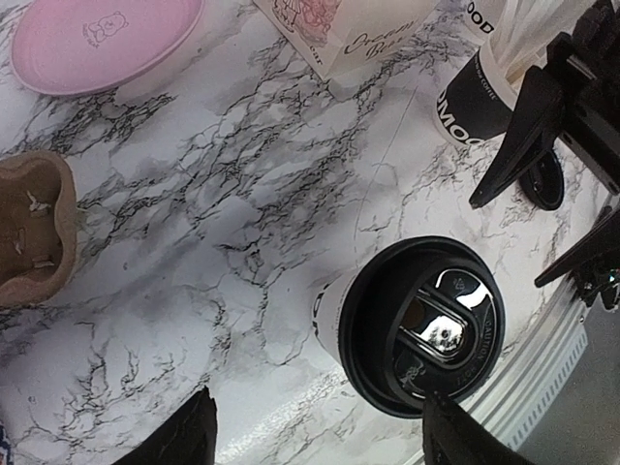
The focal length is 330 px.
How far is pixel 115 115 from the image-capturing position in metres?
0.224

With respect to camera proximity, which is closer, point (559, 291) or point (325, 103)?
point (325, 103)

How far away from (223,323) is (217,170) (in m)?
0.116

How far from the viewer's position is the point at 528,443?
290mm

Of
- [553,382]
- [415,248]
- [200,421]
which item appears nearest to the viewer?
[200,421]

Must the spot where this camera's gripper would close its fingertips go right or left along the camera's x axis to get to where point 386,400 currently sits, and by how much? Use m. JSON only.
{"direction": "right", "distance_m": 0.029}

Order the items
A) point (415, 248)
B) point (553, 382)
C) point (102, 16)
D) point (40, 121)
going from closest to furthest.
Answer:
1. point (415, 248)
2. point (40, 121)
3. point (102, 16)
4. point (553, 382)

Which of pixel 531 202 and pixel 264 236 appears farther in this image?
pixel 531 202

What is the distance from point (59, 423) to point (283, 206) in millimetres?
258

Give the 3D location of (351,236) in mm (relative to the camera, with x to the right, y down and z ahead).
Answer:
(28, -2, 263)

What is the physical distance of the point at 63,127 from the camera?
0.210 metres

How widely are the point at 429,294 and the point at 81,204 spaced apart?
0.809 ft

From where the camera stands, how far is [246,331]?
0.751 feet

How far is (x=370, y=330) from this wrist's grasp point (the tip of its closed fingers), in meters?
0.044

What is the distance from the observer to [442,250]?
142 millimetres

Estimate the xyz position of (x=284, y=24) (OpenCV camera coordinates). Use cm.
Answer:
(-3.0, -20.2, 26.2)

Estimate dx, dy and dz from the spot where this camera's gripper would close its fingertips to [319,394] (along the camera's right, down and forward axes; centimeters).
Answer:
(0.1, 6.8, 14.2)

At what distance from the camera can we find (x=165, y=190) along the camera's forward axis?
0.228 meters

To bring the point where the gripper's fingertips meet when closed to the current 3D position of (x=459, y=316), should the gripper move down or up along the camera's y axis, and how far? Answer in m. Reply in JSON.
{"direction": "up", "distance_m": 0.019}

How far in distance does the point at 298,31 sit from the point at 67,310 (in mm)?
301

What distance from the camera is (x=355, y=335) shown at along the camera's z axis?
13.2 cm

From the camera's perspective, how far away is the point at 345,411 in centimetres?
23.8

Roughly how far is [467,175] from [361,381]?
10.24 inches

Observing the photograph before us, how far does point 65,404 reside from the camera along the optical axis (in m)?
0.179

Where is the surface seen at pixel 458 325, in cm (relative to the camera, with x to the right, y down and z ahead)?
(6.4, 3.9, 13.3)

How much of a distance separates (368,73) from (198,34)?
17.2 cm

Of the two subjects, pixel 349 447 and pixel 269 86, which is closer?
pixel 349 447
